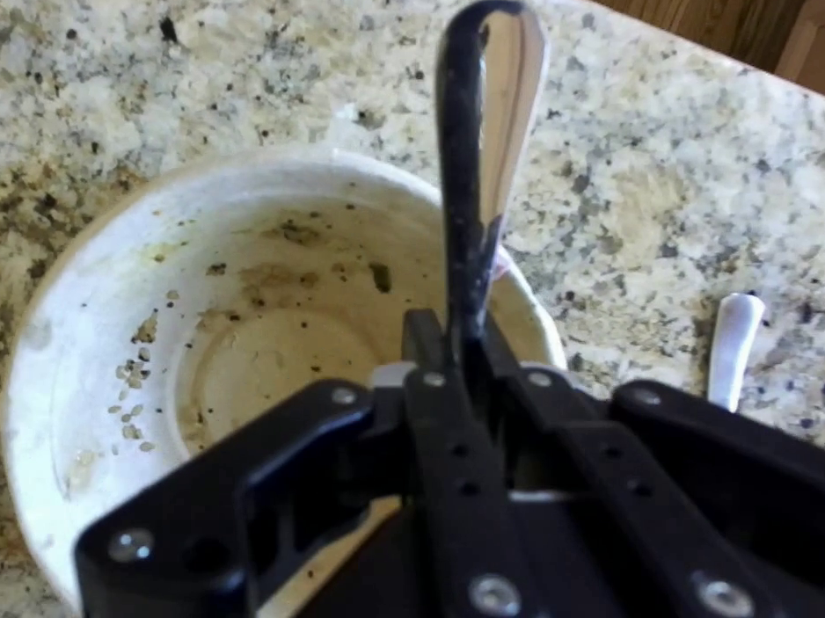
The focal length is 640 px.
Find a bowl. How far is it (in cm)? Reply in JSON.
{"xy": [228, 294], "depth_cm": 28.2}
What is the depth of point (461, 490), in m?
0.09
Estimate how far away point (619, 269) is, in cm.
29.6
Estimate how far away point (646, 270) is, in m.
0.30
